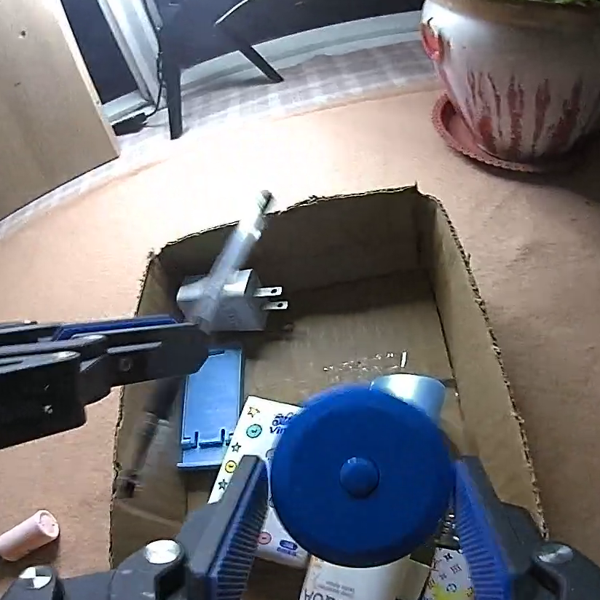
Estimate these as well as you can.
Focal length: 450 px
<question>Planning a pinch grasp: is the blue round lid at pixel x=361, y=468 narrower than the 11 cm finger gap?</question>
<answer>yes</answer>
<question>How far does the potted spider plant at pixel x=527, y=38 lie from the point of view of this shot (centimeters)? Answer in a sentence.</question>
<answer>The depth of the potted spider plant at pixel x=527, y=38 is 21.0 cm.</answer>
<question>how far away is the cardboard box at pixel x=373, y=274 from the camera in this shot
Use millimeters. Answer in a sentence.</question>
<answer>From the lens, the cardboard box at pixel x=373, y=274 is about 274 mm away.</answer>
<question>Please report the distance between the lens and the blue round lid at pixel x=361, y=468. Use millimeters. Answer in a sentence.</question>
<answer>Relative to the camera, the blue round lid at pixel x=361, y=468 sits at a depth of 107 mm.</answer>
